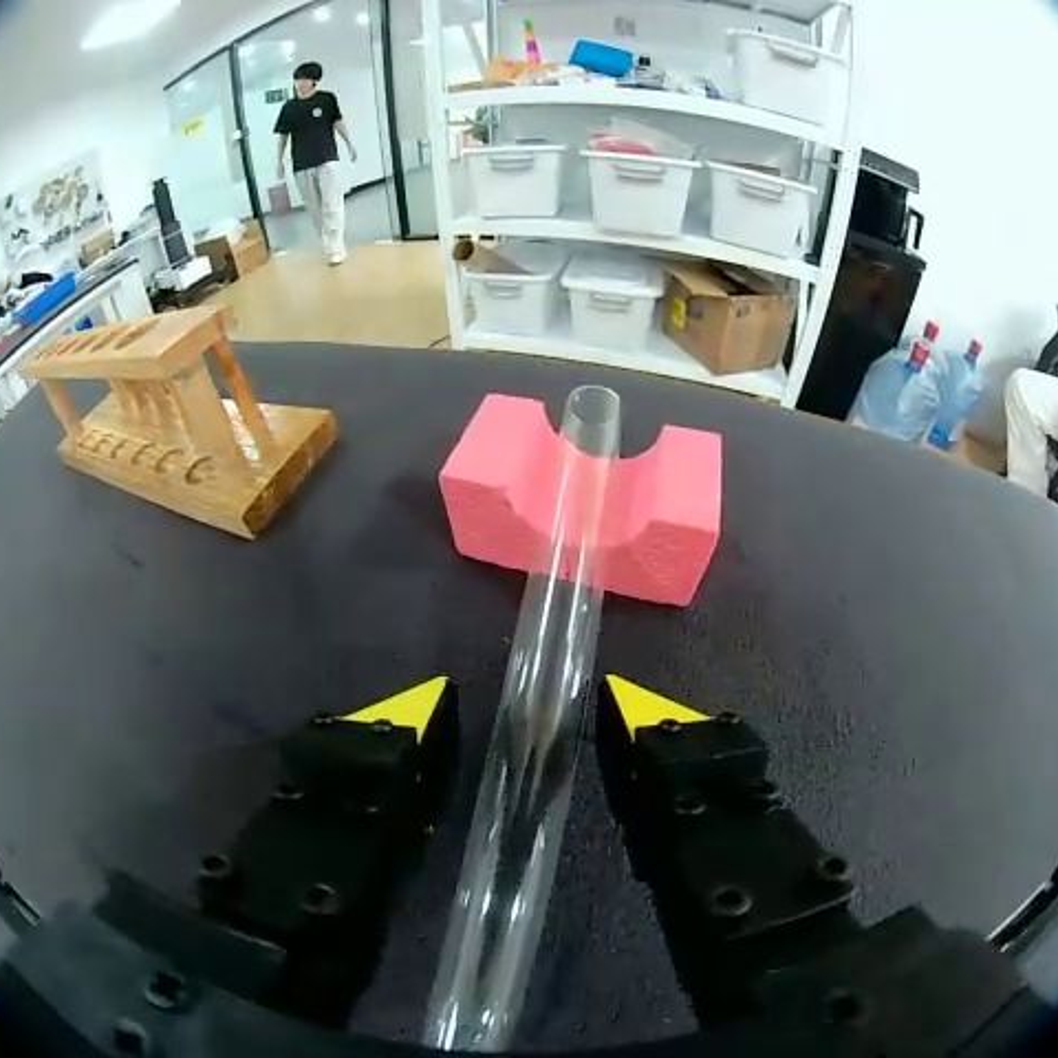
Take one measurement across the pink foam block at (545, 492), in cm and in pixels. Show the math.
Physical size ≈ 7.9 cm
Edge pixels: (439, 473), (719, 524)
Apparent size = √((719 - 439)² + (524 - 473)²) = 285 px
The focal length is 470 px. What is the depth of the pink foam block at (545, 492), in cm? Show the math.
Distance = focal length × physical size / apparent size = 470 × 7.9 / 285 = 13.0 cm
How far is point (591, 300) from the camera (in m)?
1.290
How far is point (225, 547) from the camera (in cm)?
15.8
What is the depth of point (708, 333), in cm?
127.4
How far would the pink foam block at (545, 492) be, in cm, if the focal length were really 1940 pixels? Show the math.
Distance = focal length × physical size / apparent size = 1940 × 7.9 / 285 = 53.8 cm
